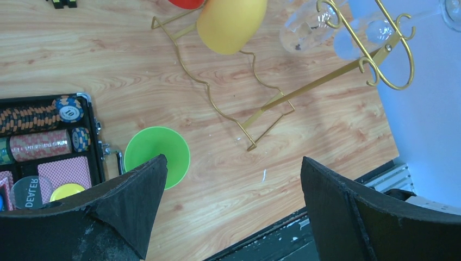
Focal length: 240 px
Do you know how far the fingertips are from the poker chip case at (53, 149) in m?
approximately 0.345 meters
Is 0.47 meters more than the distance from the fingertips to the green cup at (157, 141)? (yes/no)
yes
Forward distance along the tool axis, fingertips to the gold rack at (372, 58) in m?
approximately 0.153 meters
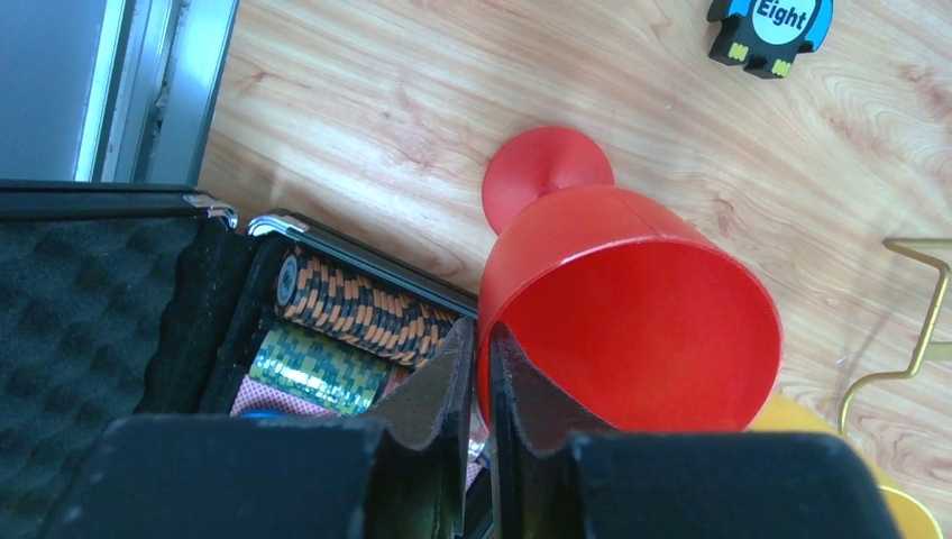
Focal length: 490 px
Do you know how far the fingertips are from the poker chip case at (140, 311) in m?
approximately 0.190 meters
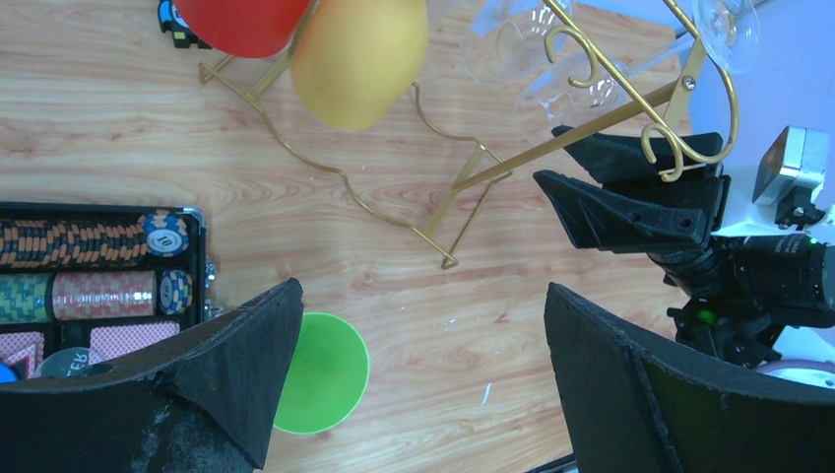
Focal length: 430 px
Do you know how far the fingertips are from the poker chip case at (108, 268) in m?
approximately 0.346 meters
